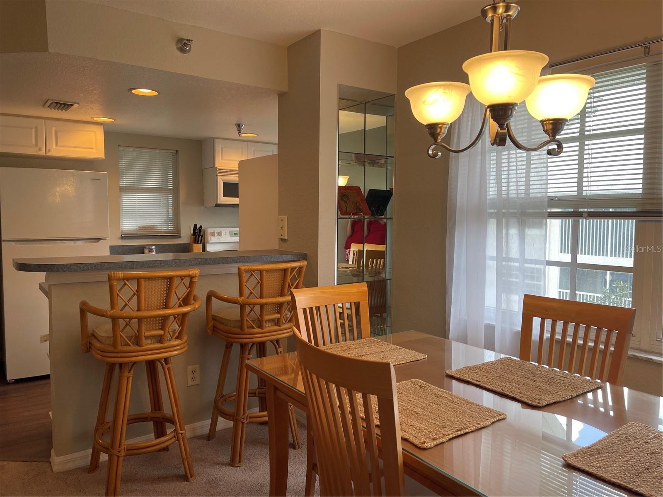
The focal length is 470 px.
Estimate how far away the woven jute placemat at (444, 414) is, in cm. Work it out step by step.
Endpoints: (400, 381), (500, 420)
True span: about 28.5 cm
Span in the image = sqrt((500 - 400)^2 + (420 - 381)^2) = 107 px
Distance from the camera = focal length * true span / span in the image = 470 * 28.5 / 107 = 125.2 cm
